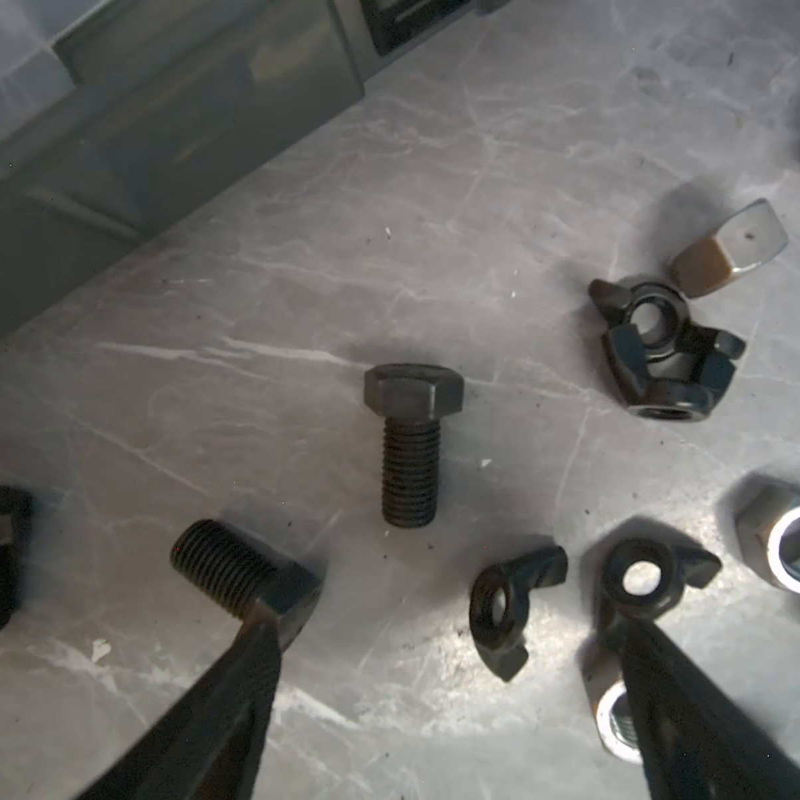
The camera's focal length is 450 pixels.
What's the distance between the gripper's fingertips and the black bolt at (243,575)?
64 millimeters from the fingertips.
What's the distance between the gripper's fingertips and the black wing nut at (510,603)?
29 millimeters from the fingertips.
